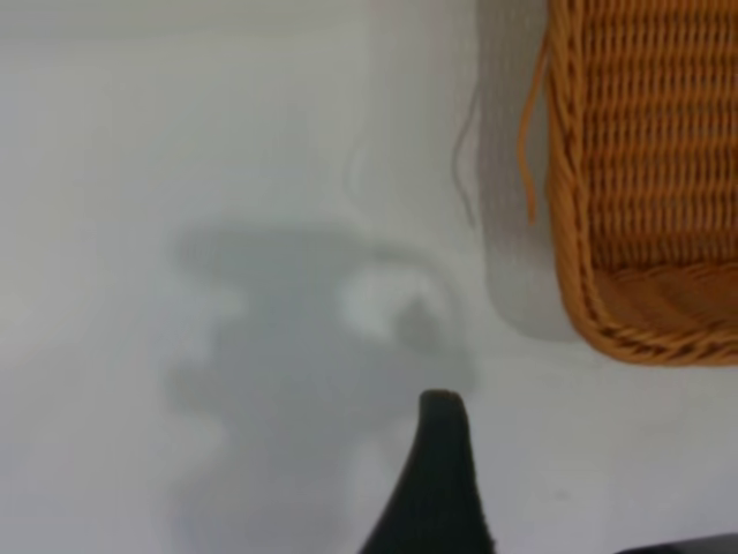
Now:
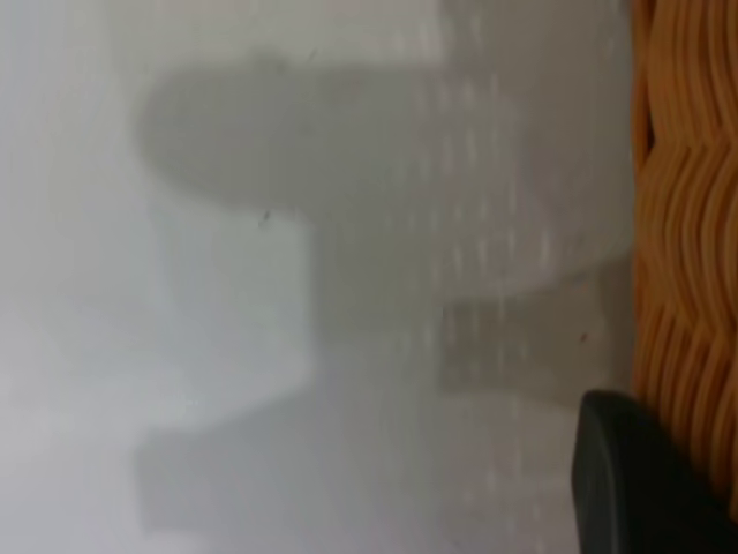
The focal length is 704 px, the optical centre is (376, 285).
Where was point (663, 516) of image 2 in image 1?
on the gripper
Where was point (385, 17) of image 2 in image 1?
out of view
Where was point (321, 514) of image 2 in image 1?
[421, 124]
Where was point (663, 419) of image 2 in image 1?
on the gripper
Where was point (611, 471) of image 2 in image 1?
on the gripper
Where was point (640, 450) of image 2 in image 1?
on the gripper
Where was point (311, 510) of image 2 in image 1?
[417, 121]
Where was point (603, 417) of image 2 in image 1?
on the gripper
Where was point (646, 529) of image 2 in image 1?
on the gripper
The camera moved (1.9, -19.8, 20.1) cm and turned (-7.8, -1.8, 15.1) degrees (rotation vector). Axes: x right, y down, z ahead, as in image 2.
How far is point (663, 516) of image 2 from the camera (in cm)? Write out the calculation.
In image 1: it moves with the camera, so can't triangulate
Estimated depth ≈ 8.9 cm
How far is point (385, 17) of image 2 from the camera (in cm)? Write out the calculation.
In image 1: out of view, so can't triangulate
Estimated depth ≈ 14.9 cm
